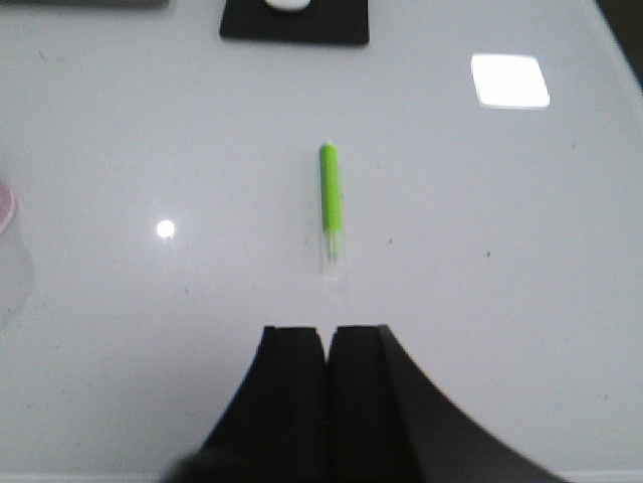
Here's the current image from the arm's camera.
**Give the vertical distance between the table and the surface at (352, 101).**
0.0 inches.

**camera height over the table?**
13.8 inches.

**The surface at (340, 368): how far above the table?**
9.8 inches.

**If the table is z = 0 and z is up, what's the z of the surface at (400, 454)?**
10.5 inches.

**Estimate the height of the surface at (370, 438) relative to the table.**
10.3 inches.

